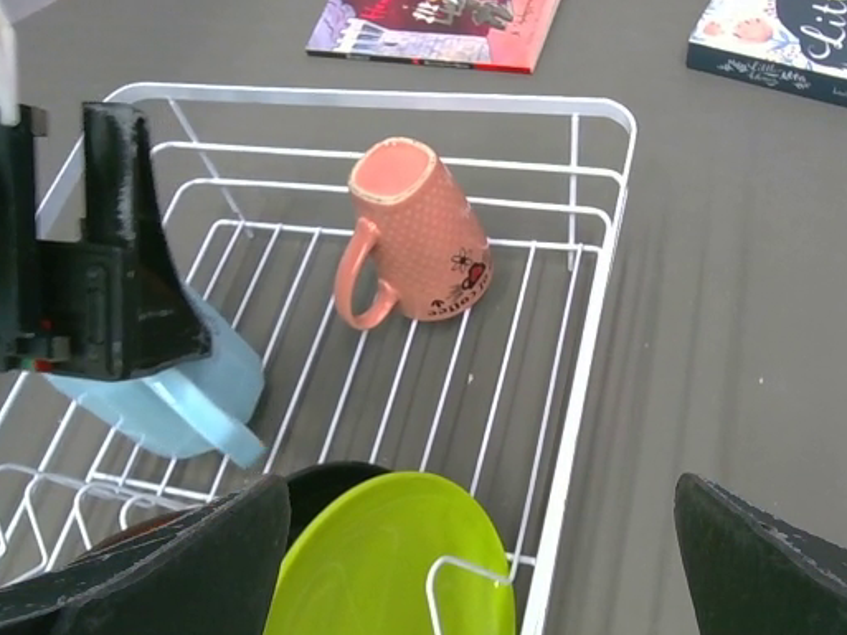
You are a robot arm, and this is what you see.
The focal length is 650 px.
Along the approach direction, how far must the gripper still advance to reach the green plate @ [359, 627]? roughly 12 millimeters
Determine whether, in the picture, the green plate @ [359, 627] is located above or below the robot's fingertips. below
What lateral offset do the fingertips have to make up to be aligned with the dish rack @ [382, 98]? left 56 millimeters
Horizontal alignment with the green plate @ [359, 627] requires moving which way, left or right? left
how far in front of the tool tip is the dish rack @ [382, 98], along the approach roughly 261 millimeters
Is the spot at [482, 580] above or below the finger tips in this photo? below
